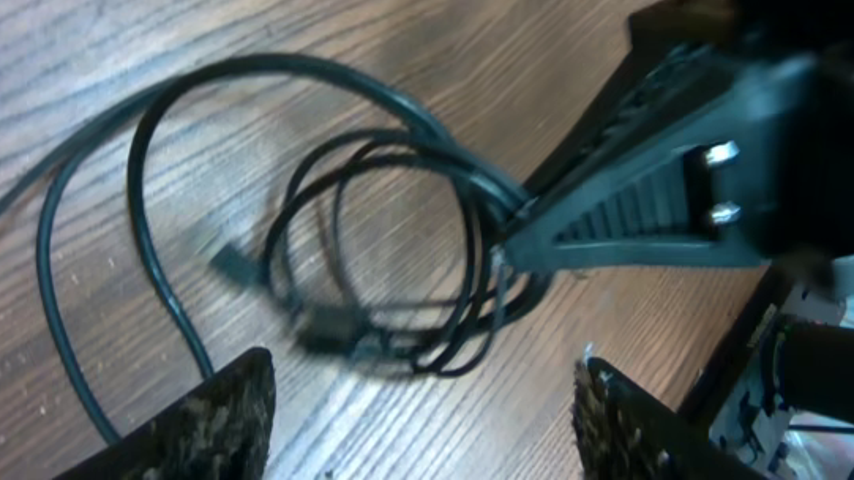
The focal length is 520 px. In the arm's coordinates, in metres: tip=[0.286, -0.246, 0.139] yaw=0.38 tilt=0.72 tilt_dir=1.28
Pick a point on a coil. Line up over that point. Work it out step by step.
Coil: pixel (384, 253)
Spot straight below the gripper: (264, 296)
Offset right in the picture ≈ 0.057 m
Offset up in the picture ≈ 0.019 m
Picture right, in the arm's axes = (cos(yaw), sin(yaw)) = (cos(0.38), sin(0.38)) = (0.929, 0.371)
Picture up, in the arm's axes = (-sin(yaw), cos(yaw)) = (-0.371, 0.929)
Move = offset right × picture right + offset up × picture up = 0.057 × (0.929, 0.371) + 0.019 × (-0.371, 0.929) = (0.046, 0.039) m
Target = tip + move = (0.286, -0.246) + (0.046, 0.039) = (0.332, -0.207) m
Distance to move = √(0.046² + 0.039²) = 0.060 m
Lined up to begin with (within 0.02 m)? 0.060 ≥ 0.02, so no
